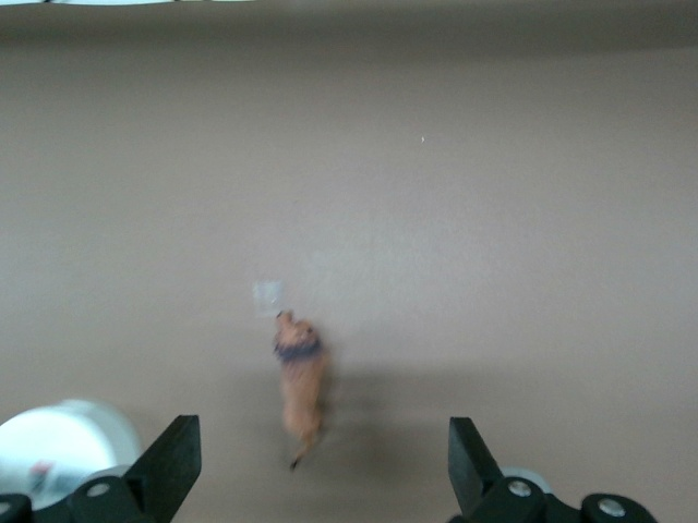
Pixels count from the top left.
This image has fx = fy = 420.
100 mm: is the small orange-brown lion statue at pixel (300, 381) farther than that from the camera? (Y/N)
Y

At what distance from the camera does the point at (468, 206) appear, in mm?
370 mm

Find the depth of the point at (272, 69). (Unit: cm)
39.1 cm

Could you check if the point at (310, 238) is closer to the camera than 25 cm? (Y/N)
N

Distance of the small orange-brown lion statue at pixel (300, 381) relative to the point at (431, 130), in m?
0.243 m

